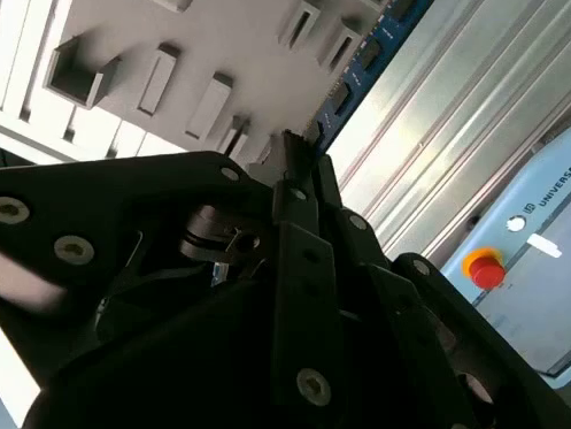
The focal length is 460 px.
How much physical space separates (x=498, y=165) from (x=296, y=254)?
1.214 ft

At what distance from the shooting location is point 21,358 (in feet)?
0.214

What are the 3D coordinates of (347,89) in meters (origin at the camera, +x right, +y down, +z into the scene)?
(0.021, -0.042, 0.153)

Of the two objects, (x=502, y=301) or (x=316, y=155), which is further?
(x=502, y=301)

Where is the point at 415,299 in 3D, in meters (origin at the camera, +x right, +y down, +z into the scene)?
(0.028, 0.019, 0.101)

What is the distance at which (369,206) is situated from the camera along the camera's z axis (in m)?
0.435

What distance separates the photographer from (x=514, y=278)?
17.39 inches

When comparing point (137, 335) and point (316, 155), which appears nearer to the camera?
point (137, 335)

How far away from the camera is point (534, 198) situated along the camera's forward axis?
1.276ft

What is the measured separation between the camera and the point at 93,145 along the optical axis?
396mm

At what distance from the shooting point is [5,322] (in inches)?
2.70

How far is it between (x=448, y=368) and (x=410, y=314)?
0.51 inches

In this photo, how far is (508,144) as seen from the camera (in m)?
0.399

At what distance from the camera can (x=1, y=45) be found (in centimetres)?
34.8

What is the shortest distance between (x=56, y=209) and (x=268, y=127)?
31.3cm

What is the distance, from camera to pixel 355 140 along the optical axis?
39.8 centimetres

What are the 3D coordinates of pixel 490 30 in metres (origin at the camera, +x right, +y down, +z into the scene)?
(0.156, -0.141, 0.347)

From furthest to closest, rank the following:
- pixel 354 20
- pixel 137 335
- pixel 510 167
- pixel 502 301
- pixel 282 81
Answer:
pixel 502 301
pixel 510 167
pixel 282 81
pixel 354 20
pixel 137 335

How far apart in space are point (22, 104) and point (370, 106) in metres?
0.295

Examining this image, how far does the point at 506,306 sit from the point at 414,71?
25.6 cm

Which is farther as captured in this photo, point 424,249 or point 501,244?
point 424,249

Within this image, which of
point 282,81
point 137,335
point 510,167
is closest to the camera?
point 137,335

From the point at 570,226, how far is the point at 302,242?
39.8cm
